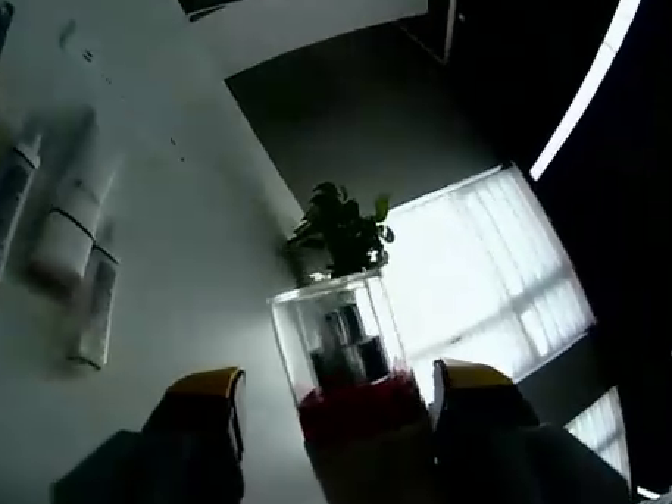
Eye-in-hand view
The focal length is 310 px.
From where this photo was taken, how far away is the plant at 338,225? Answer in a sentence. The estimated depth of the plant at 338,225 from the camera is 95cm.
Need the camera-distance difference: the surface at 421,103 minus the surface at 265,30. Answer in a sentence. The depth offset of the surface at 421,103 relative to the surface at 265,30 is 69cm.
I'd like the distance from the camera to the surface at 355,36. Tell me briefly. The depth of the surface at 355,36 is 333cm.
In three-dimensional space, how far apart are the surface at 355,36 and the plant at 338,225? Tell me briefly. The surface at 355,36 and the plant at 338,225 are 362cm apart.
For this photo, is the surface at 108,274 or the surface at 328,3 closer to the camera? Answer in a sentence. Of the surface at 108,274 and the surface at 328,3, nearest the camera position is the surface at 108,274.
